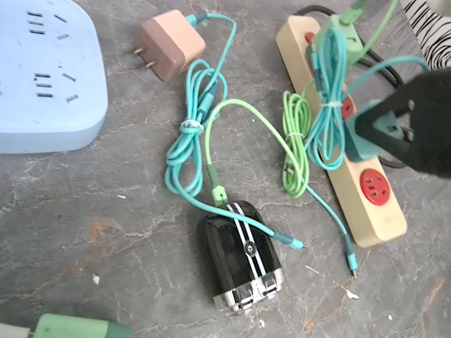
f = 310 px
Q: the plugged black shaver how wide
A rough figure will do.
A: Around 5 cm.
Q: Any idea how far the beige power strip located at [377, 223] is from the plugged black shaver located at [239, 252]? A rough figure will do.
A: Around 16 cm.
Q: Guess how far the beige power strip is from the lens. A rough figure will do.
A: Around 30 cm.
